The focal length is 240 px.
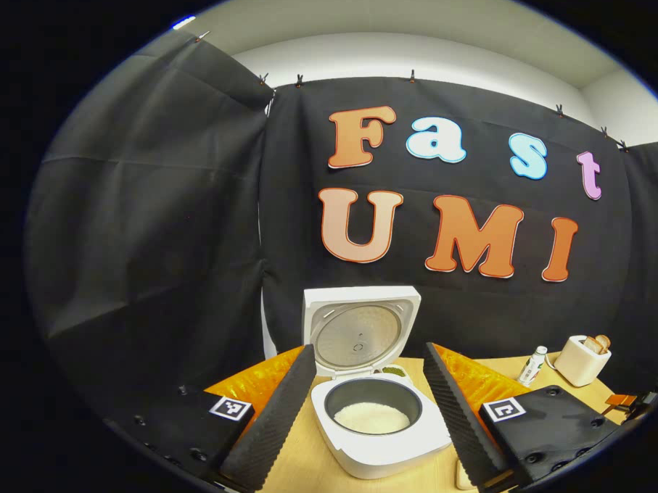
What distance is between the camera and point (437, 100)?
0.663 meters

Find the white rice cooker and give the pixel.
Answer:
(380, 444)

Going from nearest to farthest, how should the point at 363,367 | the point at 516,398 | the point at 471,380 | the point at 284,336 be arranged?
1. the point at 516,398
2. the point at 471,380
3. the point at 363,367
4. the point at 284,336

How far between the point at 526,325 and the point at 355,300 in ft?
2.505

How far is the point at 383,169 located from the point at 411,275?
444 millimetres

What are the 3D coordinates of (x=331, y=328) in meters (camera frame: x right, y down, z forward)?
(0.001, 0.175, 0.412)

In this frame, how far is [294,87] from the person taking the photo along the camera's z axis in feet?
2.905

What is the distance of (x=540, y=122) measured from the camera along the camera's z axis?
19.56 inches

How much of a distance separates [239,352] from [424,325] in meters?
0.773

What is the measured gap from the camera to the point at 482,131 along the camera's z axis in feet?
2.017

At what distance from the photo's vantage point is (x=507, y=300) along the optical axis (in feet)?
2.056

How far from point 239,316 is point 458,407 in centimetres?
95.4

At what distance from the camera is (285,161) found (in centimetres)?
92.4

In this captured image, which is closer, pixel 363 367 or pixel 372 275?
pixel 363 367

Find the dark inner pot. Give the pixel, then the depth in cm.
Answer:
(373, 415), 40.9 cm

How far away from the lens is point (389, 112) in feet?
2.418

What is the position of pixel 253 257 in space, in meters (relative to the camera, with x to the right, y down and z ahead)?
(-0.331, 0.049, 0.973)

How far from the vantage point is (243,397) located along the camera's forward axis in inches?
3.24

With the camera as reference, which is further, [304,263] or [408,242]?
[304,263]
